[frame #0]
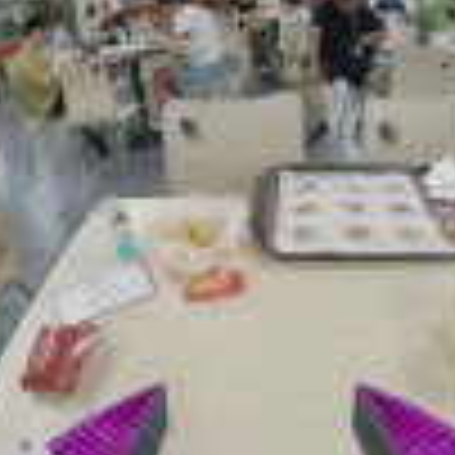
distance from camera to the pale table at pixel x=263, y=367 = 438 millimetres.
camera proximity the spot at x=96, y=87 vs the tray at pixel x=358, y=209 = The tray at pixel x=358, y=209.
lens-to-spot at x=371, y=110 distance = 834 millimetres.
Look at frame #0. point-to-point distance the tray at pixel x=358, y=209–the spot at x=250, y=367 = 365 millimetres.
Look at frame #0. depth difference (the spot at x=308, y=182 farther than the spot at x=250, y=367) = 326 millimetres.
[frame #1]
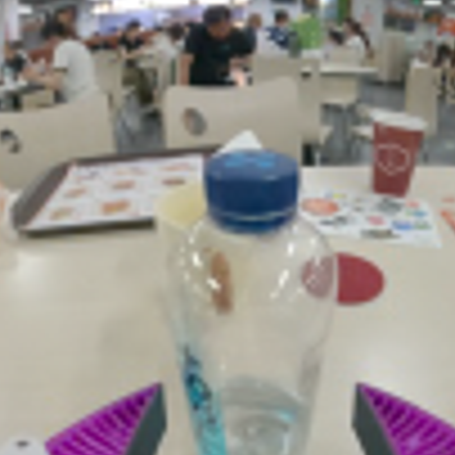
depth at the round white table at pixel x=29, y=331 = 351 millimetres.
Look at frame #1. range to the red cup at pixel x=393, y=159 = 560 millimetres.
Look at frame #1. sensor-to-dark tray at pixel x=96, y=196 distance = 613 millimetres.
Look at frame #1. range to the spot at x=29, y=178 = 898 millimetres.
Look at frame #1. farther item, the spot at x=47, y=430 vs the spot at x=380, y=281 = The spot at x=380, y=281.
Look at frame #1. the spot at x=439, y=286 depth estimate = 388 millimetres.
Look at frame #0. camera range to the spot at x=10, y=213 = 2349 millimetres.
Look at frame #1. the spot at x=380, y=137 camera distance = 559 millimetres.
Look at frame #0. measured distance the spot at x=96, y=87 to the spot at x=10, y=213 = 1016 millimetres.
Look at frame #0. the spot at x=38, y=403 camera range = 415 millimetres.
